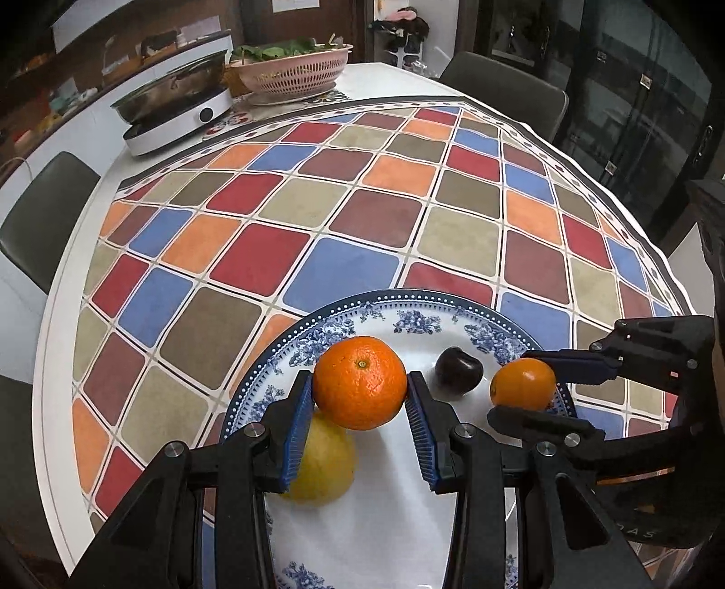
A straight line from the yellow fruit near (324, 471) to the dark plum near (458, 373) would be 8.5 cm long.
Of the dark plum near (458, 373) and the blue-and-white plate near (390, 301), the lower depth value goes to the dark plum.
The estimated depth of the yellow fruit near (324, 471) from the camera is 10.0 cm.
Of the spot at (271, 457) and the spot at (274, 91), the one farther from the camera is the spot at (274, 91).
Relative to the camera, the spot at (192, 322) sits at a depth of 18.3 cm.
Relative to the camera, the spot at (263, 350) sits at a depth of 17.2 cm.
